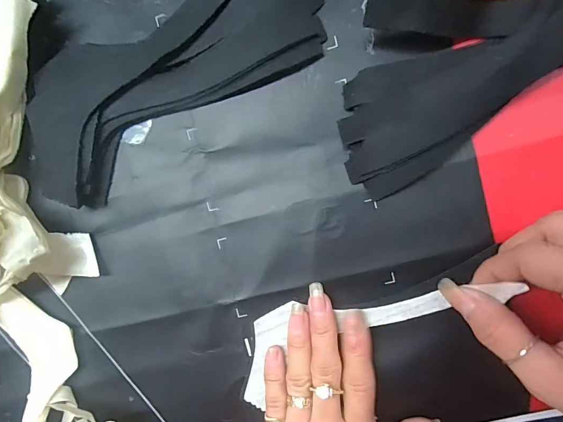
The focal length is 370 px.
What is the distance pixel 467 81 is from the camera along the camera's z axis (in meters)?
0.207

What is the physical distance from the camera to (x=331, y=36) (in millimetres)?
223

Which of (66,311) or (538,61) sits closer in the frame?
(538,61)

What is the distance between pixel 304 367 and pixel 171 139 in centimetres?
16.5

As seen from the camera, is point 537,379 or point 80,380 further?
point 80,380

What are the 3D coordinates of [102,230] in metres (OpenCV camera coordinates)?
(-0.121, 0.014, 0.244)

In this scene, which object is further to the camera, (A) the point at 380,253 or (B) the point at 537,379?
(A) the point at 380,253

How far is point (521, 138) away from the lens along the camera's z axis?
217 millimetres

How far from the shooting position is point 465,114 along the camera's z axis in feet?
0.672

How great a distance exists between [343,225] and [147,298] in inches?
5.46

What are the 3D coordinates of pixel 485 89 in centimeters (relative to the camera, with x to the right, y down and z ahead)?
(10.7, -6.3, 20.6)

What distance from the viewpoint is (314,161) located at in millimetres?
228

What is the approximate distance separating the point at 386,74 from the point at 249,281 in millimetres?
146

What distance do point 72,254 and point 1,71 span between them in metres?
0.115

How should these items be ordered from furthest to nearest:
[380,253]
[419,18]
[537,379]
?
[380,253] → [419,18] → [537,379]

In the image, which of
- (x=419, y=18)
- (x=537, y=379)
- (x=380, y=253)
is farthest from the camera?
(x=380, y=253)

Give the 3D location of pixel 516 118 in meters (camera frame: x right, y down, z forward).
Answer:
(0.130, -0.050, 0.216)

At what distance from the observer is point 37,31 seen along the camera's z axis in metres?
0.236

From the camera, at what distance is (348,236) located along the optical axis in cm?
22.8

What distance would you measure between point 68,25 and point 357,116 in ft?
0.615

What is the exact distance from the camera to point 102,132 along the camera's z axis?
231 millimetres

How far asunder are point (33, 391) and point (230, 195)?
0.194 m

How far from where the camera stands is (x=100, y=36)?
0.233 m
